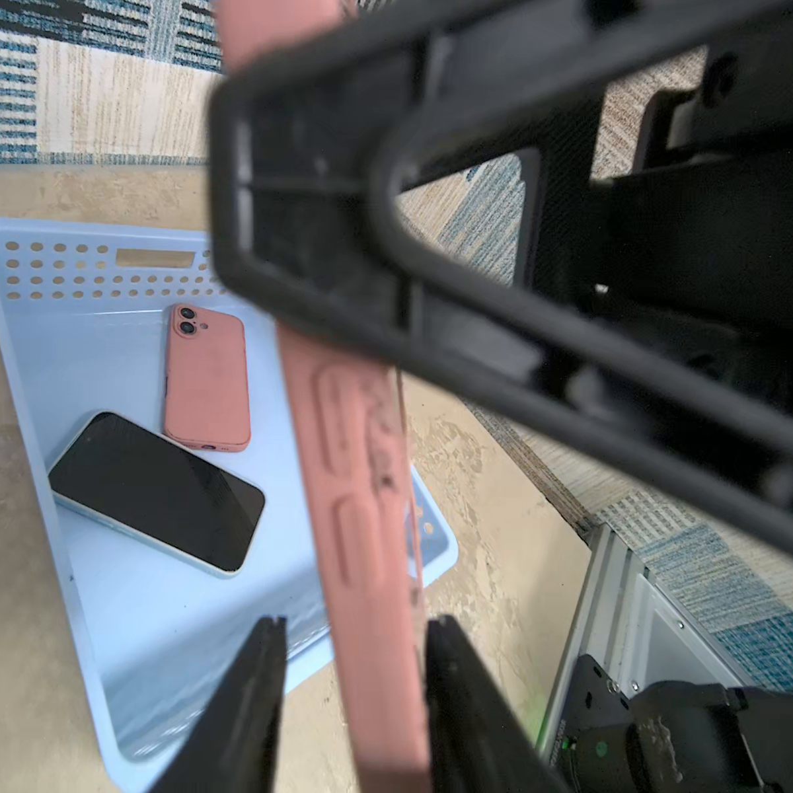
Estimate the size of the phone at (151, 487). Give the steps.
Real size ≈ 14.2 cm
Endpoints: (66, 449), (253, 534)
Apparent size = √((253 - 66)² + (534 - 449)²) = 205 px
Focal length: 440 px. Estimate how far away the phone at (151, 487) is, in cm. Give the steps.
Distance from the camera = focal length × real size / apparent size = 440 × 14.2 / 205 = 30.5 cm
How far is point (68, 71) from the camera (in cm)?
45.4
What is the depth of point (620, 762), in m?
0.331
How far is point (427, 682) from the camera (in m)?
0.079
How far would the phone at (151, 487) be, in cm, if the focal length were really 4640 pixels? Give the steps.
Distance from the camera = focal length × real size / apparent size = 4640 × 14.2 / 205 = 321.4 cm
